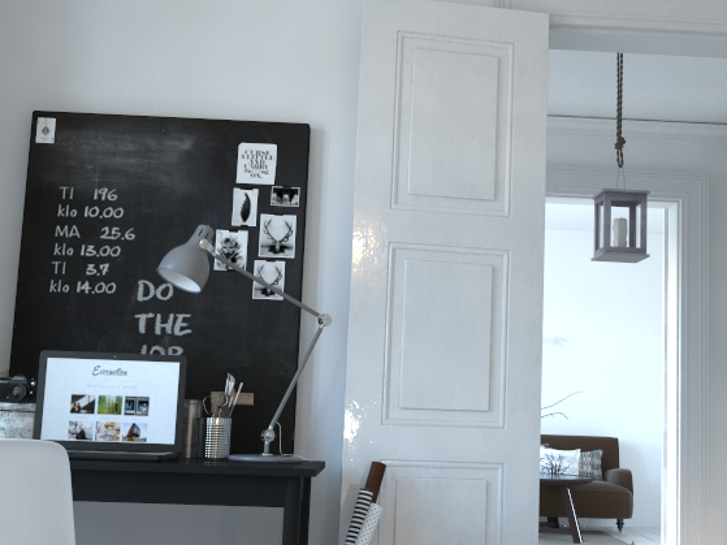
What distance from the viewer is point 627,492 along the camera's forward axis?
990 cm

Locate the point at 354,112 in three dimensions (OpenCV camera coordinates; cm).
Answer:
(-3, -57, 408)

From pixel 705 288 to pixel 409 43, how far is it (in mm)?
3698

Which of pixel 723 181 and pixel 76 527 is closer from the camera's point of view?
pixel 76 527

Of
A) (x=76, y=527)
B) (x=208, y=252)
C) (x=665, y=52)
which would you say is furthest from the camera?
(x=665, y=52)

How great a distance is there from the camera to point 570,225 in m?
10.9

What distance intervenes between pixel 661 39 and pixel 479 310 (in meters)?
1.24

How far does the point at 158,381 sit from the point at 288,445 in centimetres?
54

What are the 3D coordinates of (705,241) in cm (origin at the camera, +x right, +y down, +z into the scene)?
(212, -19, 702)

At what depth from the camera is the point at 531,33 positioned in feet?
13.2

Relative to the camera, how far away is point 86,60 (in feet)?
13.5

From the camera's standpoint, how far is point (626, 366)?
10944 millimetres

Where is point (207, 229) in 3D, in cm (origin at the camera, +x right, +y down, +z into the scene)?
(-47, -13, 356)

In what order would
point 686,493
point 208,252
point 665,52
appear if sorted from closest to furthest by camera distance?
point 208,252 → point 665,52 → point 686,493

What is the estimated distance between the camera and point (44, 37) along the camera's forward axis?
412 cm

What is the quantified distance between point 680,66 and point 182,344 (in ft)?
11.1

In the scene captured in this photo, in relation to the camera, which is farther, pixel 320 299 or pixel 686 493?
pixel 686 493

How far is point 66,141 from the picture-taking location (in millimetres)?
4018

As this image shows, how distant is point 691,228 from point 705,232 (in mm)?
92

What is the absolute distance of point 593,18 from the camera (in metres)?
4.09

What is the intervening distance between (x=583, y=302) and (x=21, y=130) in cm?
773

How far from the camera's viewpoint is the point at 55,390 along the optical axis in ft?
11.8

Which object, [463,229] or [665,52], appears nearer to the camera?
[463,229]
